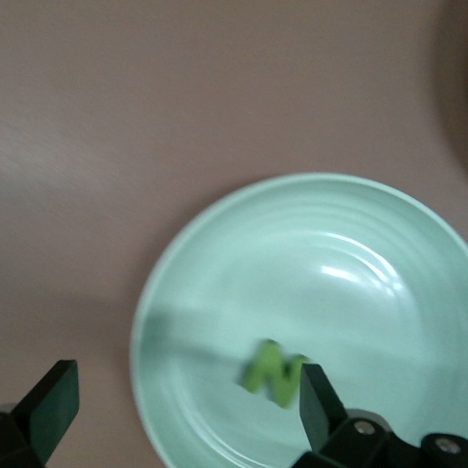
Image up/down needed from the gripper's centerline for the green plate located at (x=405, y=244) = Up
distance camera to the green plate = 21.1 cm
jaw tip to the blurred olive-green letter distance = 6.3 cm
the green plate left/right of gripper = Right
